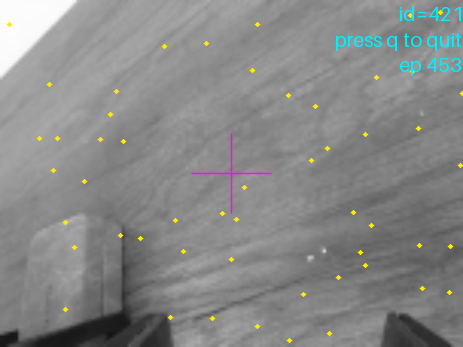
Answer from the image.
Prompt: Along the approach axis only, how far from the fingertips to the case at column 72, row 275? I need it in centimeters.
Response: approx. 10.6 cm

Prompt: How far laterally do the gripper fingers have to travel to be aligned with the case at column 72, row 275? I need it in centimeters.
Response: left: 13.0 cm

